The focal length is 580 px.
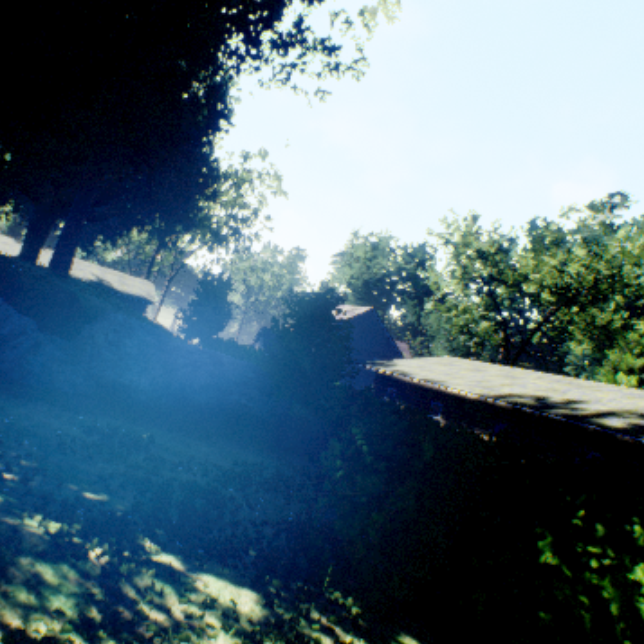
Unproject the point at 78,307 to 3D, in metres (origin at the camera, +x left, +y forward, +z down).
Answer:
(7.83, 17.59, -0.47)

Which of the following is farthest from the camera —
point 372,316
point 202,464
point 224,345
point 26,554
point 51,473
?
point 372,316

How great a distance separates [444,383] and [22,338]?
21.4m

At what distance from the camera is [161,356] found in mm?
18036

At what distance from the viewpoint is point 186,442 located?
14234 millimetres

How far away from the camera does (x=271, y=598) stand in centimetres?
654

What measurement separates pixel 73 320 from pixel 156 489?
9.77 meters

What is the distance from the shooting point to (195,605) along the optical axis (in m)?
5.90

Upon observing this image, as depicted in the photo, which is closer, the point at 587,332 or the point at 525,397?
the point at 525,397

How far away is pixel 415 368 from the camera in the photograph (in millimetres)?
36003

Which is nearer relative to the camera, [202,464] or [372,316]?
[202,464]

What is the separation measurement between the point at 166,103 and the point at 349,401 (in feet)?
69.6

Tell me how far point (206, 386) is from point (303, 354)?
337cm

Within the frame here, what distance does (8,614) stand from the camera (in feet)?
14.7

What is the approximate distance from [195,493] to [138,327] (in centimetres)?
926

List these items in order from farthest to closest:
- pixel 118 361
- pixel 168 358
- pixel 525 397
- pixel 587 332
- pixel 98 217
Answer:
pixel 587 332
pixel 98 217
pixel 525 397
pixel 168 358
pixel 118 361

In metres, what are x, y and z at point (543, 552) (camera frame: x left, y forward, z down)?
(-2.31, 6.66, 2.45)

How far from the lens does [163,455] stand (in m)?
12.2

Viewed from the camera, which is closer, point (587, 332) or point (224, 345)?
point (224, 345)

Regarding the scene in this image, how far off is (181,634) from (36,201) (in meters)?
46.2

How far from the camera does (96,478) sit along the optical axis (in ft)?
30.0

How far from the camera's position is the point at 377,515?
24.9 feet

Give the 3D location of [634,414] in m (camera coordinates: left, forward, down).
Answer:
(-11.27, 23.25, 3.33)
